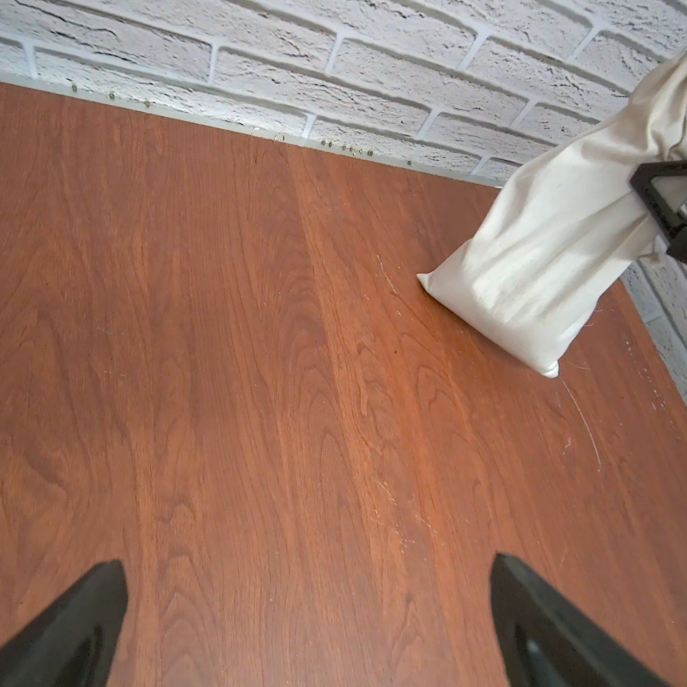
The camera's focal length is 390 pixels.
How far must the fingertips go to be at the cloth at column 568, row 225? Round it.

Looks like 16 in.

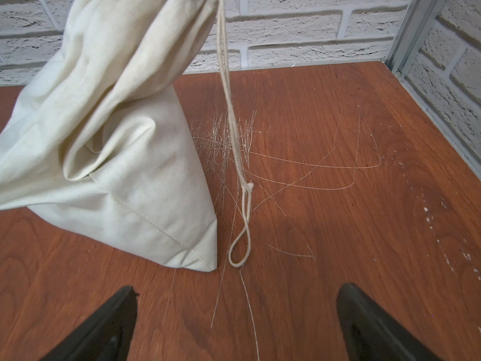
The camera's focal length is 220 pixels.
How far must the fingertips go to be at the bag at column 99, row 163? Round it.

Looks like 4 in.

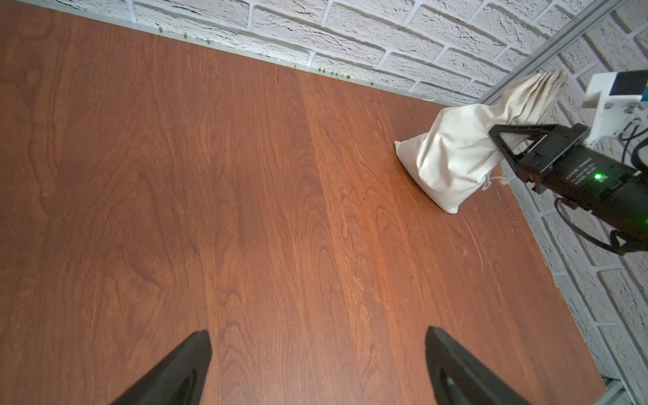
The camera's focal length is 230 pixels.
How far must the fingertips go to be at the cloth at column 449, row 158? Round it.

Looks like 16 in.

